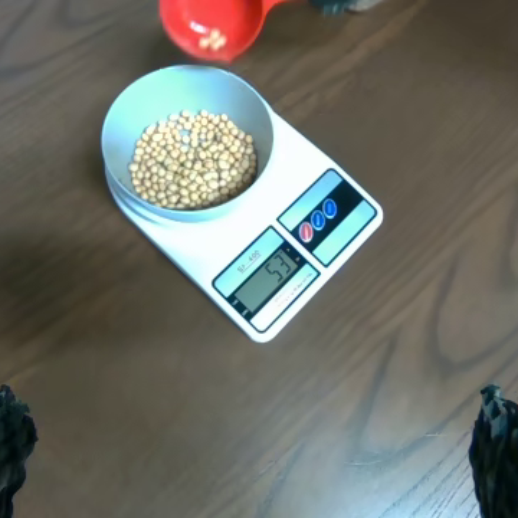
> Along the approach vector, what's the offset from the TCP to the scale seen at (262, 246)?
Looks like 26.2 cm.
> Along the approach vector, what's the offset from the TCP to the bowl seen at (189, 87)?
Looks like 31.1 cm.
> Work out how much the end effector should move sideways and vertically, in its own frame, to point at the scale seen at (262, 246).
It's 0.5 cm to the right and 8.0 cm down.
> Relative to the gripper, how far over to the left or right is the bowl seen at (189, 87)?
5.2 cm to the left, approximately.
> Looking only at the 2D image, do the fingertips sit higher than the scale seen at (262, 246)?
No.
